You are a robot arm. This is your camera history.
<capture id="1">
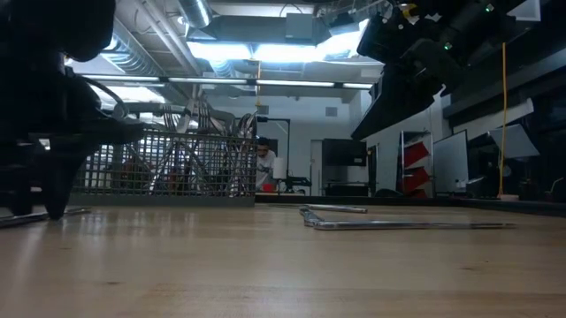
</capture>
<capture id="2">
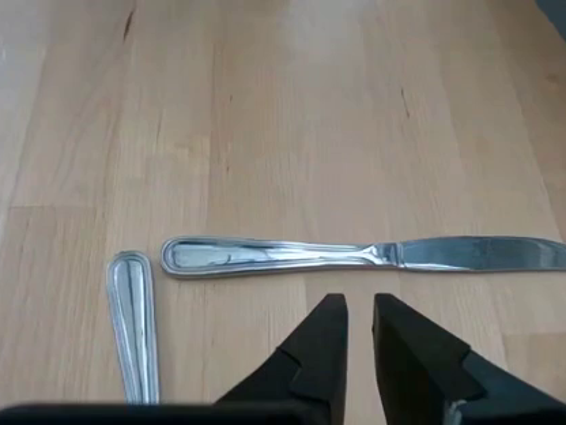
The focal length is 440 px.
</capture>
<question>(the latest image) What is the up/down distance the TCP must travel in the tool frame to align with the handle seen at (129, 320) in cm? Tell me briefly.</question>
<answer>4.4 cm down relative to the gripper axis.</answer>
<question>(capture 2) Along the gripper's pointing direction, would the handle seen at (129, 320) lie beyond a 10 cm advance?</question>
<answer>no</answer>
